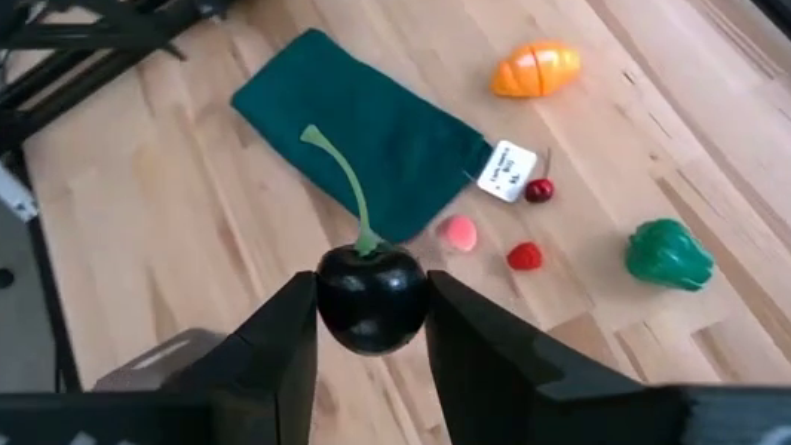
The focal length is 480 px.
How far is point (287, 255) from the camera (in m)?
0.474
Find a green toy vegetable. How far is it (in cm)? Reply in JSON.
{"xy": [667, 252], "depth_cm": 33.6}
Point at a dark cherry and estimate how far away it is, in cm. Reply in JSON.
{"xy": [370, 298], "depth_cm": 9.7}
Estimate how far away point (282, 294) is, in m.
0.092
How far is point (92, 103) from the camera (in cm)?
60.2
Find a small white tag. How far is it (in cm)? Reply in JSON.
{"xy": [506, 169], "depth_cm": 42.1}
